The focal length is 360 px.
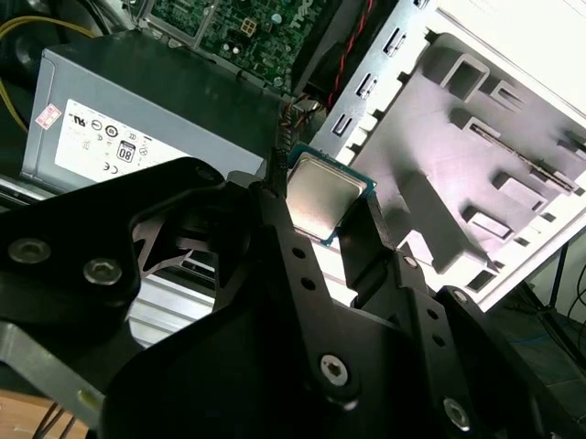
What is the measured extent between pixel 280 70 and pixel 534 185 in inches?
11.52

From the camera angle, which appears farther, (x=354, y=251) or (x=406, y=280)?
(x=354, y=251)

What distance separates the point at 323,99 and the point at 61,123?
0.471 ft

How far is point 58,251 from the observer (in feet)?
0.221

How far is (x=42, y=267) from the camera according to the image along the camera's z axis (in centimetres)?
6.3

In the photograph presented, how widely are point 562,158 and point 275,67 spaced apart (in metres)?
0.306

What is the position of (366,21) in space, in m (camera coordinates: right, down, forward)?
(0.034, -0.090, 0.166)

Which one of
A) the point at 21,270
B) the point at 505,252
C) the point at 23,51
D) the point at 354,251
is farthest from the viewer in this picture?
the point at 505,252

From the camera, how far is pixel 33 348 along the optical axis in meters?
0.062

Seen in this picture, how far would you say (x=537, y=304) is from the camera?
3.990 feet

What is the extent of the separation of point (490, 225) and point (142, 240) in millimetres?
404

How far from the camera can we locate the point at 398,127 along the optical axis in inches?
13.93

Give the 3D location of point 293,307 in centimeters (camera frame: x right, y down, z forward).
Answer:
(0.0, 1.9, 7.4)

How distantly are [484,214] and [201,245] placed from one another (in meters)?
0.374

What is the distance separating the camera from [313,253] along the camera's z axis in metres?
0.094

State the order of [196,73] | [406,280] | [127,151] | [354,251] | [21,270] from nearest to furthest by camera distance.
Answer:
[21,270]
[406,280]
[354,251]
[127,151]
[196,73]

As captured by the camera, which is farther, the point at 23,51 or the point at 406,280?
the point at 23,51

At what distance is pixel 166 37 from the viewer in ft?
0.954

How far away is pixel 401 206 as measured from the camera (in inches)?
15.74

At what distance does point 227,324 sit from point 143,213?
0.112ft

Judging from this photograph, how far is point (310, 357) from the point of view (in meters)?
0.065

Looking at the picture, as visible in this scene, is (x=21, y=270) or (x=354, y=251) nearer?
(x=21, y=270)

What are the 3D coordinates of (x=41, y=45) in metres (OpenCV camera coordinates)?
(-0.219, -0.150, 0.313)
